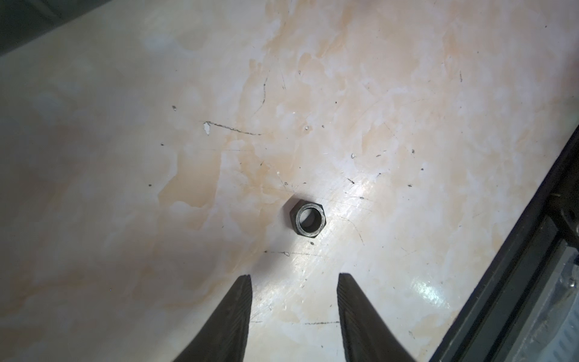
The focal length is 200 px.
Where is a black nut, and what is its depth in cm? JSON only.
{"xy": [308, 227], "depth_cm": 13.6}
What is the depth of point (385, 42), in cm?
15.9
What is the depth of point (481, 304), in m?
0.174
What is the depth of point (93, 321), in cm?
10.9
